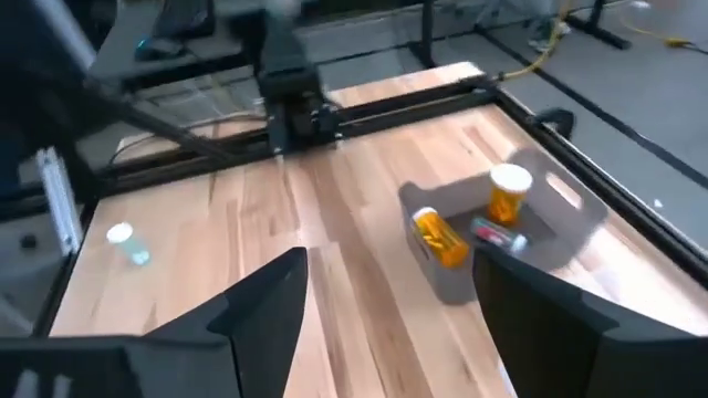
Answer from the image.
From the fingertips, the distance to the white cap at [512, 178] comes to 38 centimeters.
With the gripper as reference, the white-capped amber bottle sits to the right.
The white-capped amber bottle is at a depth of 41 centimeters.
